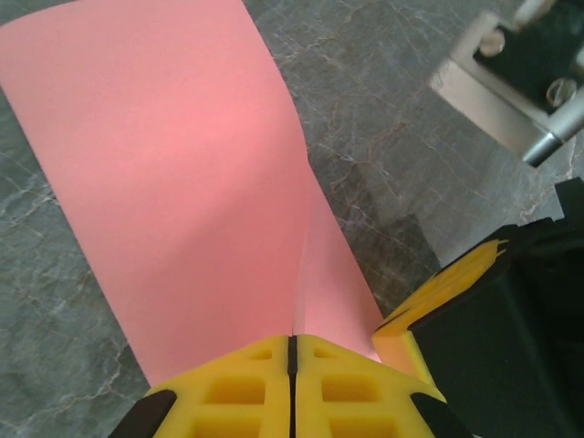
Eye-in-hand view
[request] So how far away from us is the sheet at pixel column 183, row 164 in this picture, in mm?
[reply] About 142 mm
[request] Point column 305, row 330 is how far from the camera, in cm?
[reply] About 14.9 cm
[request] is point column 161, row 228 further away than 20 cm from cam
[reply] No
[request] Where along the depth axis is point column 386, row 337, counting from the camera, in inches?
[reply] About 5.2 in
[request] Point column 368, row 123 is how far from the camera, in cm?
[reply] About 17.3 cm
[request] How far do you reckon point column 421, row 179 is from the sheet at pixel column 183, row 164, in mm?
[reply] About 114 mm
